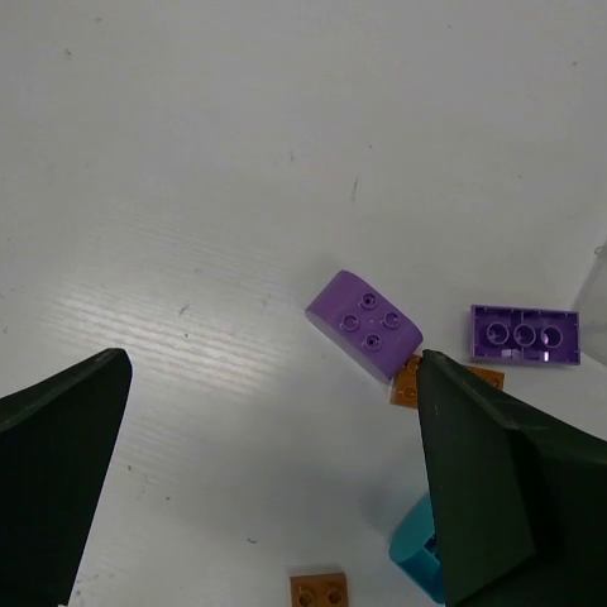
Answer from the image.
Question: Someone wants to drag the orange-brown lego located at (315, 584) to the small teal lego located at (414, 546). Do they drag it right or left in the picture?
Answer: right

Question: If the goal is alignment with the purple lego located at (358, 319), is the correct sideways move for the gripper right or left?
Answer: right

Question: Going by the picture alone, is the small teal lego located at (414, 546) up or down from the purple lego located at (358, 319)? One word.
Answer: down

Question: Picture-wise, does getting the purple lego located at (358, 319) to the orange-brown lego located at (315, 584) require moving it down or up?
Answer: down

